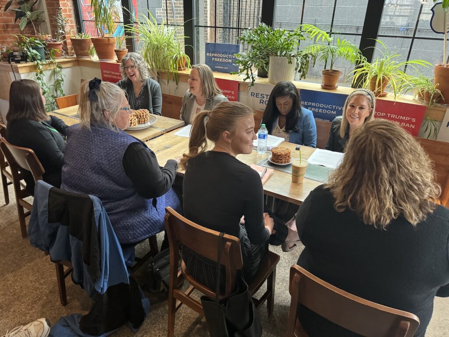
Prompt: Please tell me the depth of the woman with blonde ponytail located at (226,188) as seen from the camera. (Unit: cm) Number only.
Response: 190.2

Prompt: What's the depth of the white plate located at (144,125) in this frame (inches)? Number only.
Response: 125.5

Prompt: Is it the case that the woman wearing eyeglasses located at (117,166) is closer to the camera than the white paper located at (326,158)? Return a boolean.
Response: True

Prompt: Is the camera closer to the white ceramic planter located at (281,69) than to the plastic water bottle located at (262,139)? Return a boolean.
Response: False

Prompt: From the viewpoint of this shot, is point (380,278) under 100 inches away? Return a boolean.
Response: True

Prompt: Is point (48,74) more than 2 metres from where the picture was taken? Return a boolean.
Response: True

